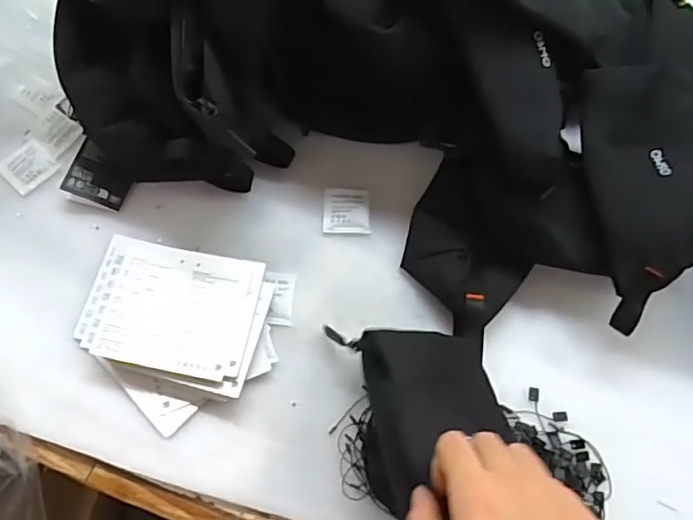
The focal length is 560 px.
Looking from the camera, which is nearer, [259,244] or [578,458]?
[578,458]

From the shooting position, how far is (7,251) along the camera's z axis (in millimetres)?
462

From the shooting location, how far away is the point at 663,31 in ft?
1.627

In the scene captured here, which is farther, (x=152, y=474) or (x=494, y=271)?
(x=494, y=271)

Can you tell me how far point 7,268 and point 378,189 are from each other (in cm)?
31.7

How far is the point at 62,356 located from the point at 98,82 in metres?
0.214

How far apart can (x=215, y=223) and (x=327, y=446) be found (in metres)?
0.206

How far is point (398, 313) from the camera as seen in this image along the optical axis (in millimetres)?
450

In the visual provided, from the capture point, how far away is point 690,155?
16.54 inches

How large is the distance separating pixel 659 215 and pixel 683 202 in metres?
0.017

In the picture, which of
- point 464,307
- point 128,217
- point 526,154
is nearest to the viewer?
point 526,154

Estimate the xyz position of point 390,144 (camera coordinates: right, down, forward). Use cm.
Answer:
(4.0, -10.3, 50.5)

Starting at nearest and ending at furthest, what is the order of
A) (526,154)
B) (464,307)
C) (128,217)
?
(526,154) → (464,307) → (128,217)

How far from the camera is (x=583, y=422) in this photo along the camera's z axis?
1.394 feet

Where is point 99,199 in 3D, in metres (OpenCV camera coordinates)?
(-0.211, -0.052, 0.474)

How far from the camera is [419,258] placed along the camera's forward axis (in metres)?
0.452

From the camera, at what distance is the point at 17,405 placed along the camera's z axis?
401 millimetres

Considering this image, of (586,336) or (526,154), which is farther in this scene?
(586,336)

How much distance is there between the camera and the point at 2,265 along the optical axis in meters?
0.458

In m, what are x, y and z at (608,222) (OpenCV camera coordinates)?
(0.196, -0.028, 0.423)

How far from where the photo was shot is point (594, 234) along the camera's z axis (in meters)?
0.429

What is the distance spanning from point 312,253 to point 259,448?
0.160 m

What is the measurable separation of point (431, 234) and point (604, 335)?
0.163 meters
